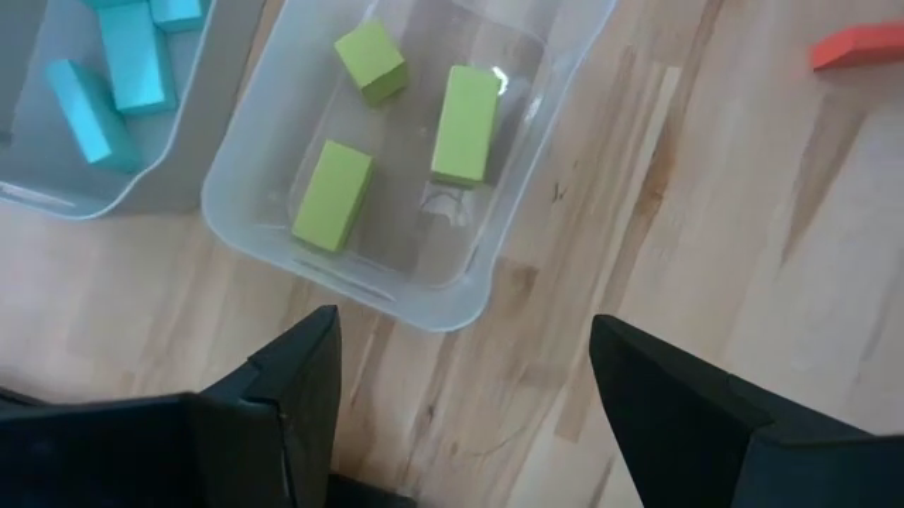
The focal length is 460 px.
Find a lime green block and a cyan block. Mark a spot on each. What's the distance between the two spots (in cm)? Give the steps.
Lime green block: at (369, 51), depth ≈ 25.5 cm
Cyan block: at (108, 147), depth ≈ 25.2 cm
Gap in the image plane ≈ 15.5 cm
Depth gap = 25.5 - 25.2 = 0.3 cm
Total distance = √(gap in the image plane² + depth gap²) = √(15.5² + 0.3²) = 15.5 cm
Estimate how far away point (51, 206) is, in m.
0.218
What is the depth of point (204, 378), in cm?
29.0
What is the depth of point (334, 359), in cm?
9.4
